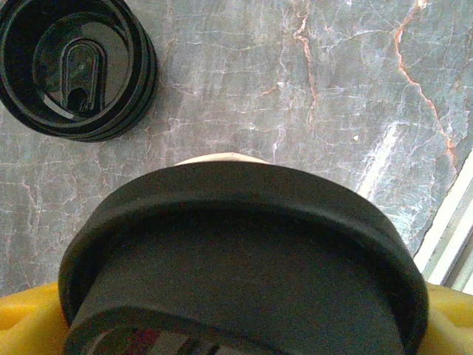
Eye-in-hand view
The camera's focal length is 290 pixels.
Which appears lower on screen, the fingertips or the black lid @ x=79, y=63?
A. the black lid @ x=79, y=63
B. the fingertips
B. the fingertips
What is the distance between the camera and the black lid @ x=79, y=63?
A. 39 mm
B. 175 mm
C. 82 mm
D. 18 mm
B. 175 mm
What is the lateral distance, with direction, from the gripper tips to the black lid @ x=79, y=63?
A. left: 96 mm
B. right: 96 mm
A. left: 96 mm
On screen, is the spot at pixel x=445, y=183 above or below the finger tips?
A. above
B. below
A. above
